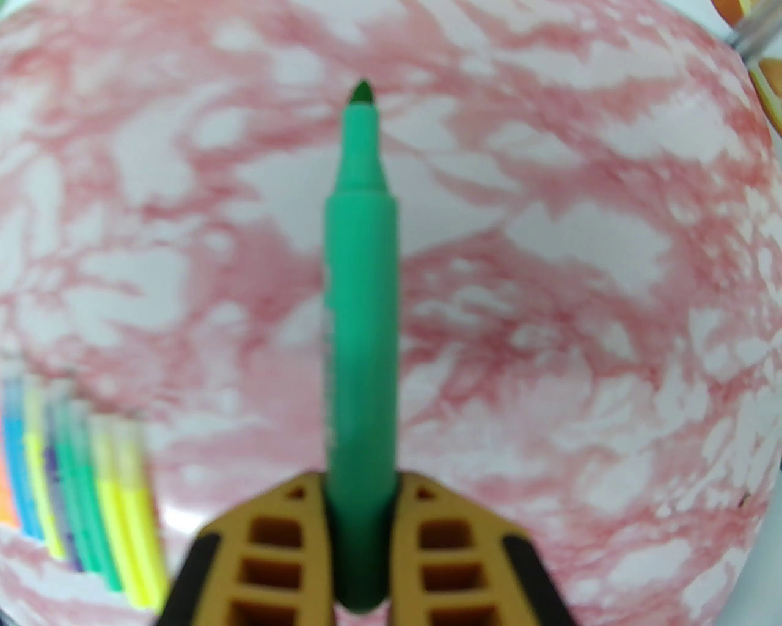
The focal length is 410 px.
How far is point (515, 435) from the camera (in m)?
0.180
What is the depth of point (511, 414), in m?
0.181
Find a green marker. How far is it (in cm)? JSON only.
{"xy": [362, 249], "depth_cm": 7.0}
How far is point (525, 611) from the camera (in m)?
0.043
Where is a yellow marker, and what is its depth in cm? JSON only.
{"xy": [107, 485], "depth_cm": 16.6}
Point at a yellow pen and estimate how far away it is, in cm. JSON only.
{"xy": [134, 488], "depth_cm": 16.8}
